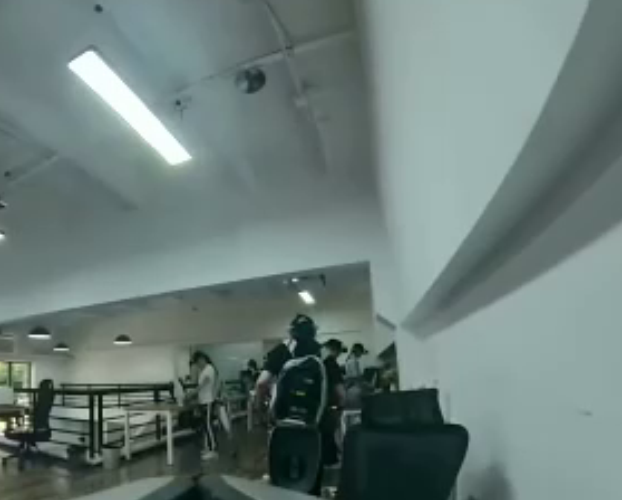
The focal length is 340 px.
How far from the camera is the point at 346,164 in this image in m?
3.647

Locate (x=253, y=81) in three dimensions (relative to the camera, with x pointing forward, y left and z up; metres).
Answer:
(2.160, 0.327, 1.113)

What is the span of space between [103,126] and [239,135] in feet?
4.142

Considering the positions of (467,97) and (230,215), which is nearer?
(467,97)

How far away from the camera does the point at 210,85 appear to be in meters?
2.499

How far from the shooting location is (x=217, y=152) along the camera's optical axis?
326.5 centimetres

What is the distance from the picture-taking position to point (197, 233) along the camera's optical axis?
3.788 m

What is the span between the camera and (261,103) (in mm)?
2773

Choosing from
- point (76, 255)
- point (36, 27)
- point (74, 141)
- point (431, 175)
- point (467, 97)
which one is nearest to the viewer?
point (467, 97)

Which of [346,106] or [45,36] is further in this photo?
[346,106]

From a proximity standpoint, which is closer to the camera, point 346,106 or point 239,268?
point 346,106

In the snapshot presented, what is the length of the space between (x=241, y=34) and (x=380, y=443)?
2485 millimetres

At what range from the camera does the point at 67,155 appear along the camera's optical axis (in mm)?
2845

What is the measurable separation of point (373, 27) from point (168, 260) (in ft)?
10.175

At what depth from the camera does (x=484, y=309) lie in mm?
1402

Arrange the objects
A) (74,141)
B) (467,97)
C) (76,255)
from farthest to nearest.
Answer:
(76,255) → (74,141) → (467,97)

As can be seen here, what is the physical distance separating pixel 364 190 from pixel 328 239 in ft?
2.112

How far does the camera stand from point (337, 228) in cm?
359.0

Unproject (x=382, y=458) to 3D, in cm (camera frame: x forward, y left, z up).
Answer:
(123.3, -33.1, -81.1)

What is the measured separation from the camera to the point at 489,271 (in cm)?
133.9

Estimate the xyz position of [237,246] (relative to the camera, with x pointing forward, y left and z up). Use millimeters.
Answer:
(3675, 794, 49)

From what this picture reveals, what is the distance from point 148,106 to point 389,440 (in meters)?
2.404

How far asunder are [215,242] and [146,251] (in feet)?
3.071
